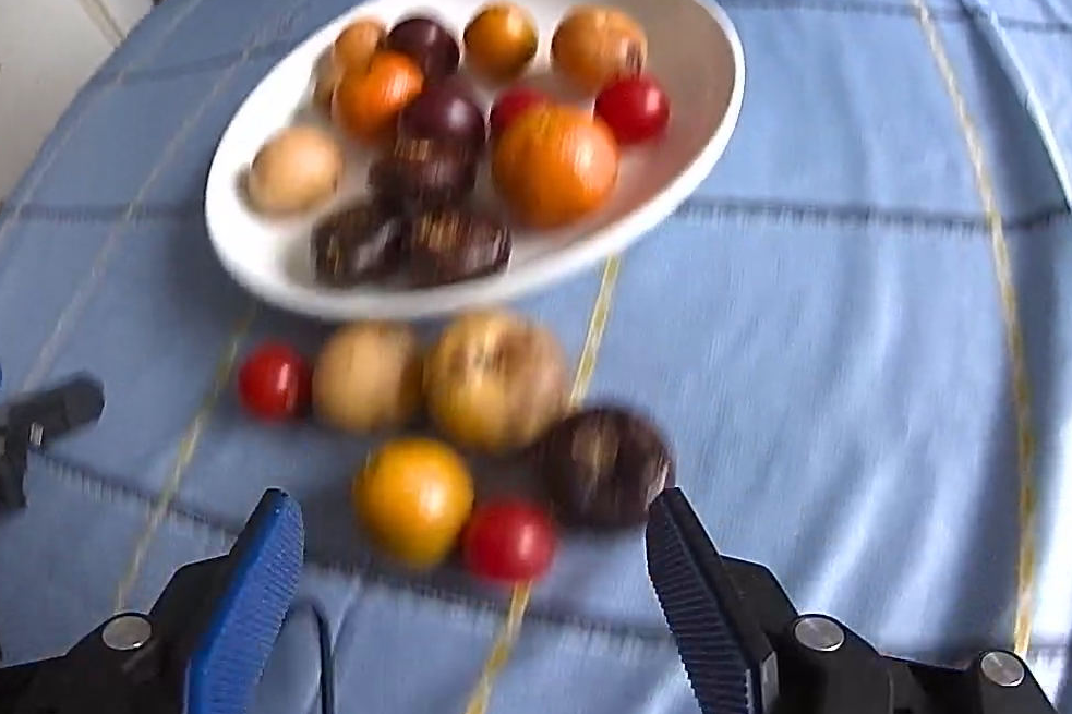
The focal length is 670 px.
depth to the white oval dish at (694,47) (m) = 0.28
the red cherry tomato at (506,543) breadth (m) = 0.03
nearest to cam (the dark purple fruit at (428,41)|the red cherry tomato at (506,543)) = red cherry tomato
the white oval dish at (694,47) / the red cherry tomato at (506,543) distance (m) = 0.23
